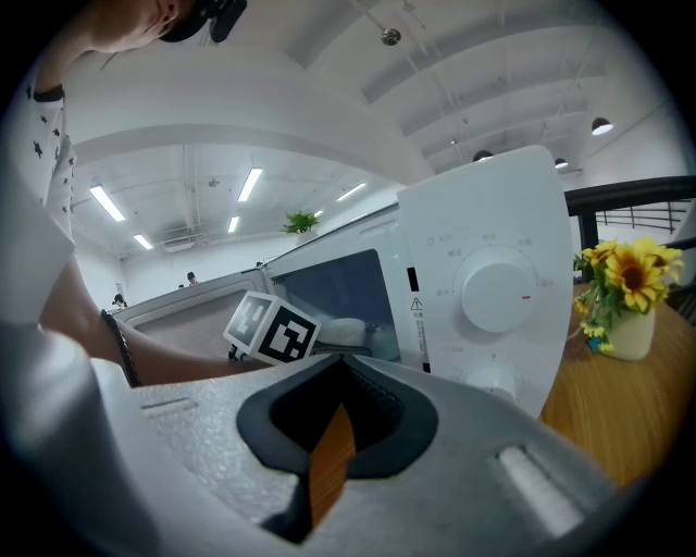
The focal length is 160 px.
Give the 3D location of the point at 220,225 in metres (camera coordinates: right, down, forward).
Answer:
(-4.084, -1.668, 4.490)

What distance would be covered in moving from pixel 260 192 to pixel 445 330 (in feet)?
15.846

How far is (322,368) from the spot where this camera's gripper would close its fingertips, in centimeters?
2.2

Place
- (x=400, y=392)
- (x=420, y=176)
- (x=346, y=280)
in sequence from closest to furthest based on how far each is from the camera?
(x=400, y=392) → (x=346, y=280) → (x=420, y=176)

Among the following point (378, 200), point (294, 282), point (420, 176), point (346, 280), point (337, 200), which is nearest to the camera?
point (294, 282)

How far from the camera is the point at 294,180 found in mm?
3769

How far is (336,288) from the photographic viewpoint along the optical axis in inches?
20.24

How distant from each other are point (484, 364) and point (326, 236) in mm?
191

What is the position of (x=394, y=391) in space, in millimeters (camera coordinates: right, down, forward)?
(22, 51, 63)

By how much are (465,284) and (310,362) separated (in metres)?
0.097

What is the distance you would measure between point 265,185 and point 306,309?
14.272 feet

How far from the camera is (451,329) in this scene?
0.096 metres

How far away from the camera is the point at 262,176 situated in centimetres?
322.8

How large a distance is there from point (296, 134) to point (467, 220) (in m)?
1.806

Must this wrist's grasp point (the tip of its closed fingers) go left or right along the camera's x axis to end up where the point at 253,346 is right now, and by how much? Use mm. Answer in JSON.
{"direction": "left", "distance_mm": 78}

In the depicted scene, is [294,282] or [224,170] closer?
[294,282]

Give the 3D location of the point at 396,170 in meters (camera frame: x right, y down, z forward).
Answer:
(0.910, -1.895, 2.557)

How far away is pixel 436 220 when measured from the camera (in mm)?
87

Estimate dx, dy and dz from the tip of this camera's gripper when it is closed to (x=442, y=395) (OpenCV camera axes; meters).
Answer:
(0.048, -0.002, -0.051)

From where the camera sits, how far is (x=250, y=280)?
1.074ft

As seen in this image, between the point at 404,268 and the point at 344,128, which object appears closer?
the point at 404,268

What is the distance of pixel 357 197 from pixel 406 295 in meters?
5.522

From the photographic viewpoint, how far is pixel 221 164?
241.4 cm

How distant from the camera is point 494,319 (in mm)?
66

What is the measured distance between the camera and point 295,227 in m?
0.380

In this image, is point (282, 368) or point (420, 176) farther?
point (420, 176)

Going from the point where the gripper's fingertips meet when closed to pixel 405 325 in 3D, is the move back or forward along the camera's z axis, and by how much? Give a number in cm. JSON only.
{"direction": "forward", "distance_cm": 5.1}
